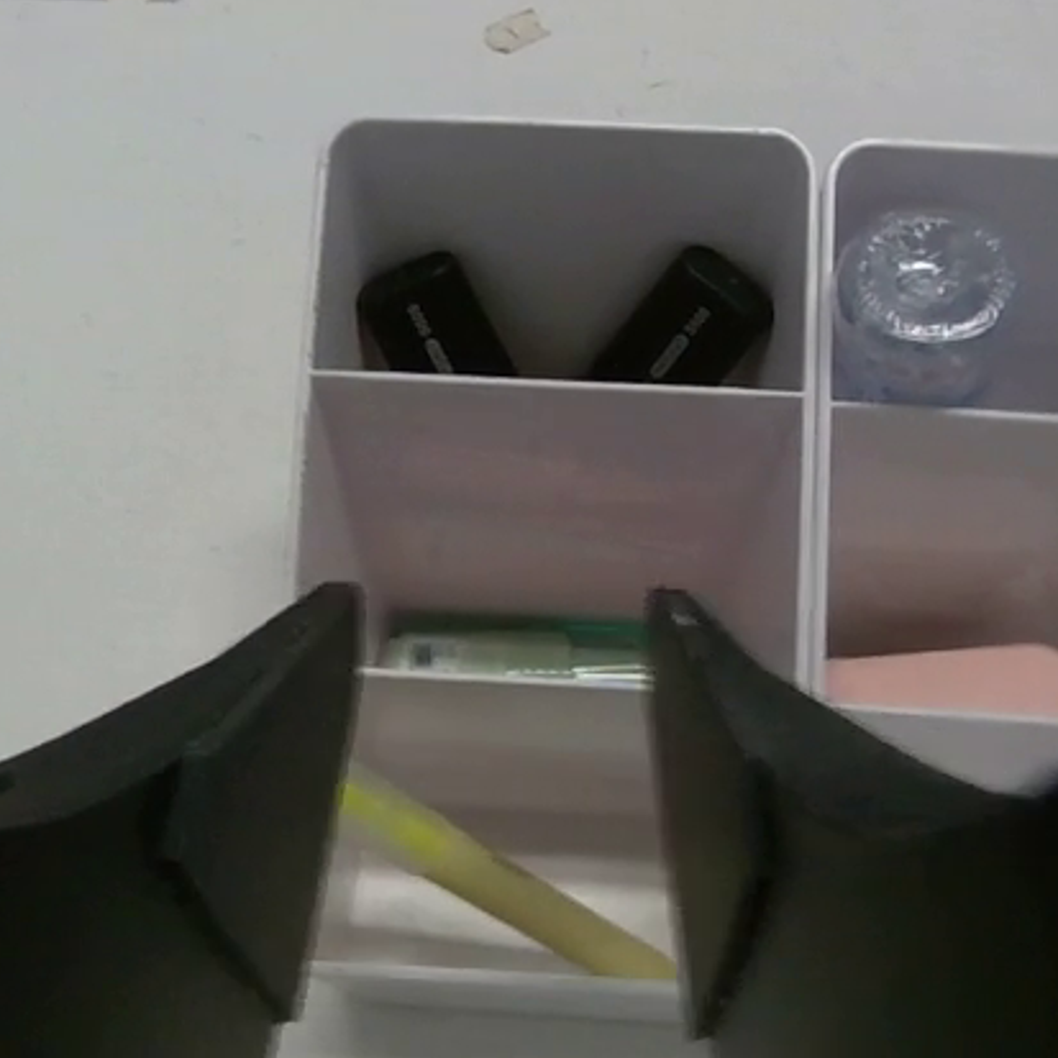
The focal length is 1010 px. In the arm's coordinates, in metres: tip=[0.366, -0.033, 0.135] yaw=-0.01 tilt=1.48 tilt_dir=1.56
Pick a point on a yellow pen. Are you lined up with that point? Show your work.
Yellow pen: at (490, 882)
Where the gripper would land if lowered straight down: (499, 726)
Gap right in the picture ≈ -0.001 m
Gap up in the picture ≈ -0.026 m
Picture right, in the arm's axes = (cos(yaw), sin(yaw)) = (cos(-0.01), sin(-0.01)) = (1.000, -0.010)
Picture up, in the arm's axes = (-sin(yaw), cos(yaw)) = (0.010, 1.000)
Move = gap right × picture right + gap up × picture up = -0.001 × (1.000, -0.010) + (-0.026) × (0.010, 1.000) = (-0.001, -0.026) m
Goal = tip + move = (0.366, -0.033) + (-0.001, -0.026) = (0.365, -0.059) m
Distance to move = √((-0.001)² + (-0.026)²) = 0.026 m
Lined up (within 0.02 m)? 0.026 ≥ 0.02, so no
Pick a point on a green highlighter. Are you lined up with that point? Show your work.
Green highlighter: at (503, 646)
Where the gripper would land if lowered straight down: (499, 726)
Gap right in the picture ≈ 0.000 m
Gap up in the picture ≈ 0.047 m
Picture right, in the arm's axes = (cos(yaw), sin(yaw)) = (cos(-0.01), sin(-0.01)) = (1.000, -0.010)
Picture up, in the arm's axes = (-sin(yaw), cos(yaw)) = (0.010, 1.000)
Move = gap right × picture right + gap up × picture up = 0.000 × (1.000, -0.010) + 0.047 × (0.010, 1.000) = (0.000, 0.047) m
Goal = tip + move = (0.366, -0.033) + (0.000, 0.047) = (0.366, 0.014) m
Distance to move = √(0.000² + 0.047²) = 0.047 m
Lined up (within 0.02 m)? 0.047 ≥ 0.02, so no
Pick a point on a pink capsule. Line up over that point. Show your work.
Pink capsule: at (959, 682)
Where the gripper would land if lowered straight down: (499, 726)
Gap right in the picture ≈ 0.106 m
Gap up in the picture ≈ 0.025 m
Picture right, in the arm's axes = (cos(yaw), sin(yaw)) = (cos(-0.01), sin(-0.01)) = (1.000, -0.010)
Picture up, in the arm's axes = (-sin(yaw), cos(yaw)) = (0.010, 1.000)
Move = gap right × picture right + gap up × picture up = 0.106 × (1.000, -0.010) + 0.025 × (0.010, 1.000) = (0.106, 0.024) m
Goal = tip + move = (0.366, -0.033) + (0.106, 0.024) = (0.472, -0.009) m
Distance to move = √(0.106² + 0.024²) = 0.109 m
Lined up before the move (within 0.02 m)? 0.109 ≥ 0.02, so no
